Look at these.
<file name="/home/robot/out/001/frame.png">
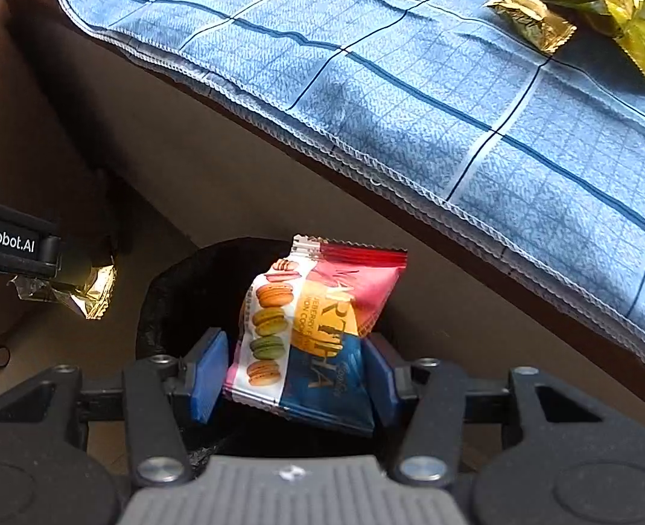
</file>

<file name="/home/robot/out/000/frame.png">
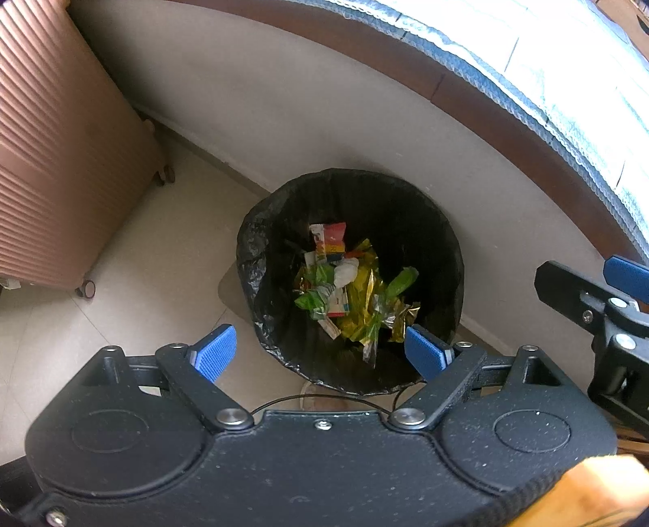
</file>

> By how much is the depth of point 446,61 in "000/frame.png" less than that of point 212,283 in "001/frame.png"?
0.365 m
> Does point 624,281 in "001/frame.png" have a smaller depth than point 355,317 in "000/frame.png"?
Yes
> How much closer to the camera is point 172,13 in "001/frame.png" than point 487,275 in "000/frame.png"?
0.109 m
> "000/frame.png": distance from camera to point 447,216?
Roughly 0.375 m
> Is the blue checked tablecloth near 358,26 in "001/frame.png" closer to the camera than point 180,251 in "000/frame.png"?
Yes
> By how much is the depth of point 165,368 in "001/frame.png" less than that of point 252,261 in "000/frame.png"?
0.257 m
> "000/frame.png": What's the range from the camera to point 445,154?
Roughly 0.276 m
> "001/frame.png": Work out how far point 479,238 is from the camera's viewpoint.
Roughly 0.215 m
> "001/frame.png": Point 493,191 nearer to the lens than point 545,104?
Yes
